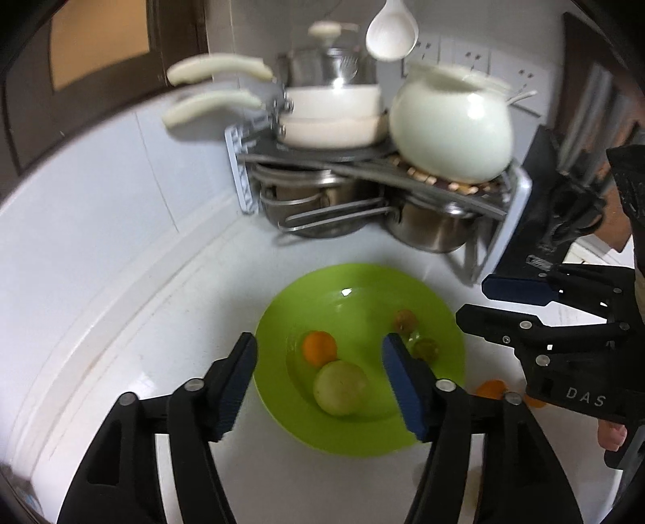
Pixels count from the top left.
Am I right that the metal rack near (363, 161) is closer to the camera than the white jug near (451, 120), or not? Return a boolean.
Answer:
false
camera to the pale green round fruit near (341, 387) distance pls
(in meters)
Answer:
0.185m
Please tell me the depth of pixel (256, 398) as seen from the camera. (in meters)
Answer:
0.220m
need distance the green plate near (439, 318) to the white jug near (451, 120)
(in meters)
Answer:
0.211m
